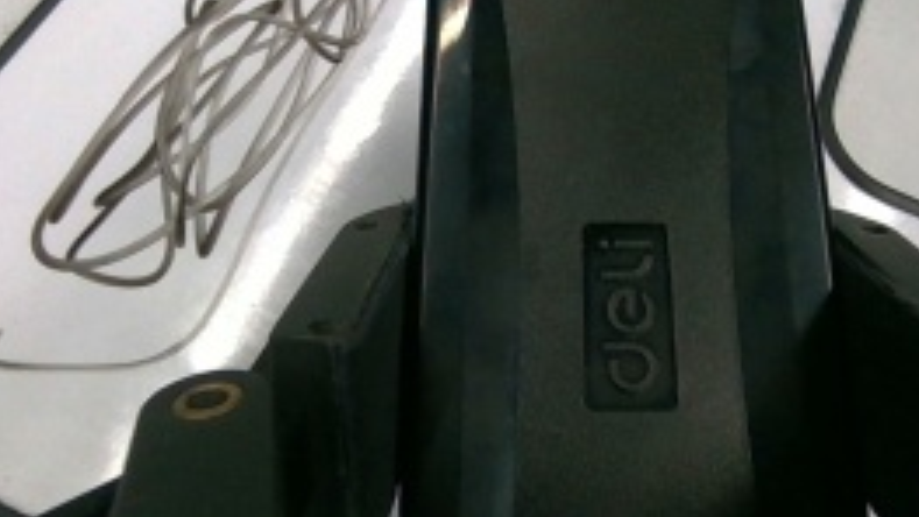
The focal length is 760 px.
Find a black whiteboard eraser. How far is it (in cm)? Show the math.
Position in the image: (616, 267)
Edges: (421, 251), (827, 248)
Size in pixels = √((827 - 421)² + (251 - 248)²) = 406 px
Physical size ≈ 4.2 cm
Distance from the camera = focal length · physical size / size in pixels = 760 · 4.2 / 406 = 7.9 cm
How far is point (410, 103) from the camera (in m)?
0.16
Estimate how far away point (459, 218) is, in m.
0.08
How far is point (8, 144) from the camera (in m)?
0.15
